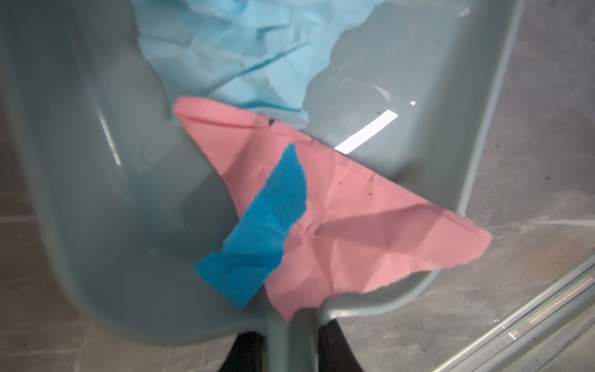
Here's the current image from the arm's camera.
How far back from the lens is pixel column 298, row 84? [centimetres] I'd say 6.2 centimetres.
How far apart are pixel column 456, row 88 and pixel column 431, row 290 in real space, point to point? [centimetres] Roughly 10.9 centimetres.
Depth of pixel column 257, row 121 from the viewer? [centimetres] I'd estimate 6.2 centimetres.
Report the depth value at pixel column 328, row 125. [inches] Approximately 2.9 inches.
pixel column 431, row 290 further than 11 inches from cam Nope.
